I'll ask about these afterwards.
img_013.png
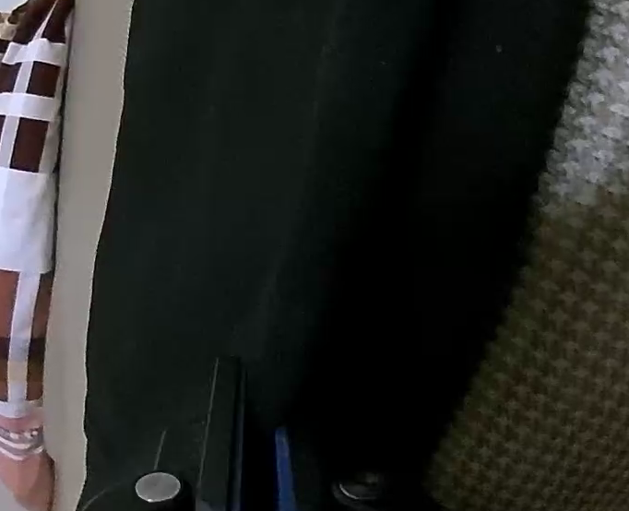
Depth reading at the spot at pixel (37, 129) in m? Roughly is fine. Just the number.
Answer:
0.47
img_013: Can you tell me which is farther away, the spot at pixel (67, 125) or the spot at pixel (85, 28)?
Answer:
spot at pixel (67, 125)
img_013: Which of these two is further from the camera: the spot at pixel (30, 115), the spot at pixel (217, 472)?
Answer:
spot at pixel (30, 115)
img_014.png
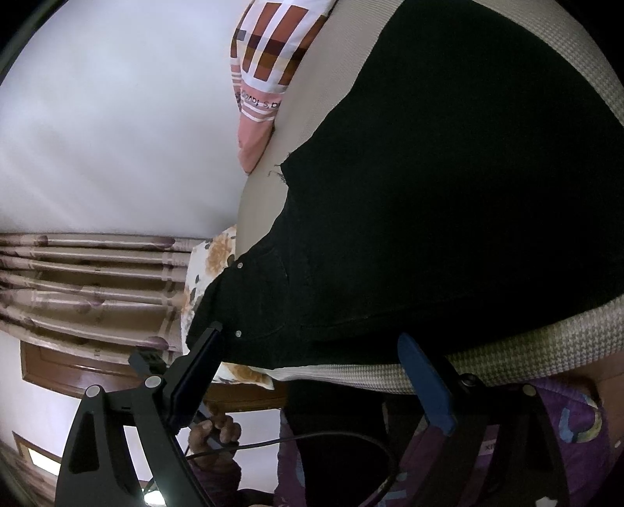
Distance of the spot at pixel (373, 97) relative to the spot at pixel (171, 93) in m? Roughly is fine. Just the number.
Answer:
0.66
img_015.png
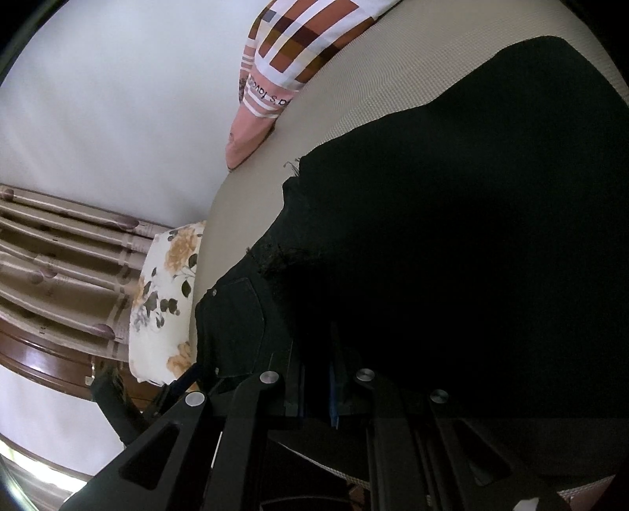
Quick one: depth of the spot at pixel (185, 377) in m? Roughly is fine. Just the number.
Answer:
0.26
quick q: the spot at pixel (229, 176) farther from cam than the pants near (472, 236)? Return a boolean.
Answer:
True
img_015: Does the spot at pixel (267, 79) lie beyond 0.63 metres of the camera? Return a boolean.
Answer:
False
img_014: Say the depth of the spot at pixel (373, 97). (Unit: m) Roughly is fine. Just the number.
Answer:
0.13
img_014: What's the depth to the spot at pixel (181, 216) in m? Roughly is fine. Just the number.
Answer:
1.03
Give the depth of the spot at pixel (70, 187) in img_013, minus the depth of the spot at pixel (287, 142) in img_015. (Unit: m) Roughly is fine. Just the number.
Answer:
0.12
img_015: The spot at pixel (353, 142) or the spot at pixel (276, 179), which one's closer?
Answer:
spot at pixel (353, 142)
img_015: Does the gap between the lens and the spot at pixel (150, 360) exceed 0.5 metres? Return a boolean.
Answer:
True
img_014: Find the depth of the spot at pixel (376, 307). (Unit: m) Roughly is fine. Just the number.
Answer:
0.13
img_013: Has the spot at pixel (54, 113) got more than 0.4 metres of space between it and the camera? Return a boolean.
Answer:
True
